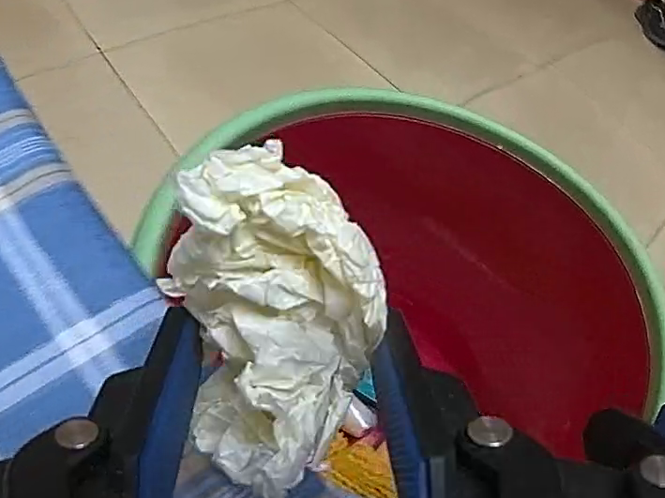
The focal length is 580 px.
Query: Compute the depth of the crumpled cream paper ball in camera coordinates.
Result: It's 3.9 in away.
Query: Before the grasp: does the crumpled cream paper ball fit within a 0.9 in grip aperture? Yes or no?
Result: No
